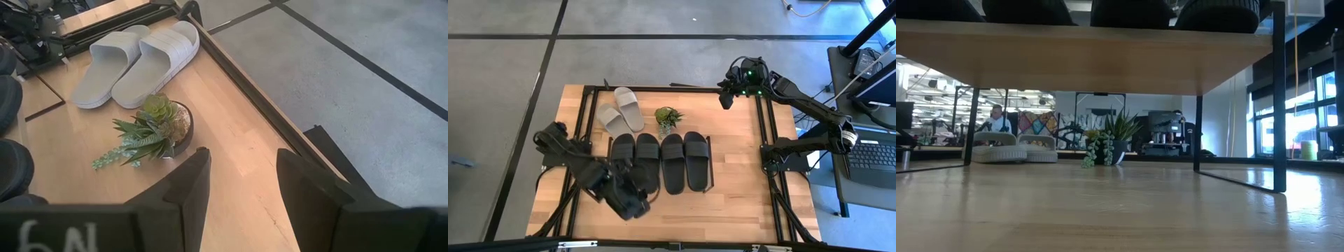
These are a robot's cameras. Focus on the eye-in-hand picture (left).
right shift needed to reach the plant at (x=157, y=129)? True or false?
False.
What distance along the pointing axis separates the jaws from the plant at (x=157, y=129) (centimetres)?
~20.7 centimetres.
